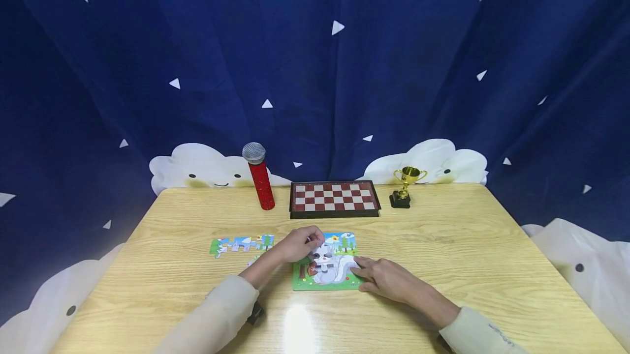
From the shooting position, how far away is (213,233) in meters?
0.596

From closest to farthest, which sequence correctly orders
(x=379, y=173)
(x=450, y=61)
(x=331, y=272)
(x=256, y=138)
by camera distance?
(x=450, y=61) < (x=331, y=272) < (x=256, y=138) < (x=379, y=173)

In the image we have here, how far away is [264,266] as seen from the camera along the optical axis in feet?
1.315

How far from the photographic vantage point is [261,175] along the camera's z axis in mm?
571

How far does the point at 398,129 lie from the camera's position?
22.44 inches

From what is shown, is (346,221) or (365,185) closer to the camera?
(346,221)

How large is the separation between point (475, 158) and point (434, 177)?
11.5 centimetres

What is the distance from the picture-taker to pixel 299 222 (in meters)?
0.617

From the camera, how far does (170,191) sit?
711 millimetres

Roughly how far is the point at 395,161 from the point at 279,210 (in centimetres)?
35.0

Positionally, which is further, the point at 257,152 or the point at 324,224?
the point at 324,224

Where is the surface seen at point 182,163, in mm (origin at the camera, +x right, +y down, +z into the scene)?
(-352, -40, 638)

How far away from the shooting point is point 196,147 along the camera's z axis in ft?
1.941

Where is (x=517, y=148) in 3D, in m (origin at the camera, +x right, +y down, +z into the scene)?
(0.556, -0.085, 0.639)

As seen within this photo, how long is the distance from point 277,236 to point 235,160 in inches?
9.77

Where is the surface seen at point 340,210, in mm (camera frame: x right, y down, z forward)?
(72, 98, 612)

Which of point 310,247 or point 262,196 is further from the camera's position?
point 262,196

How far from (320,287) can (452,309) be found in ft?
0.772

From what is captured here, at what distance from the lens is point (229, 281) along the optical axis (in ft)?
1.208

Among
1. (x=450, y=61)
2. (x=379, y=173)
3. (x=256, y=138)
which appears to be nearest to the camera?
(x=450, y=61)

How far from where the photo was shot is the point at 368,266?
46.5 cm

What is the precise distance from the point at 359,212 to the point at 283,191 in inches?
9.24

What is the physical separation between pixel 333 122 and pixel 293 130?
0.097 meters
